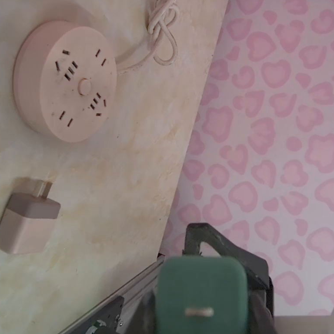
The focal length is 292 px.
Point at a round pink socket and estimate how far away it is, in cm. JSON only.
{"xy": [65, 84], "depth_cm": 25.1}
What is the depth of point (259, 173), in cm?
72.6
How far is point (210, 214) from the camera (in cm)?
75.0
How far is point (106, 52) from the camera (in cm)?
29.0
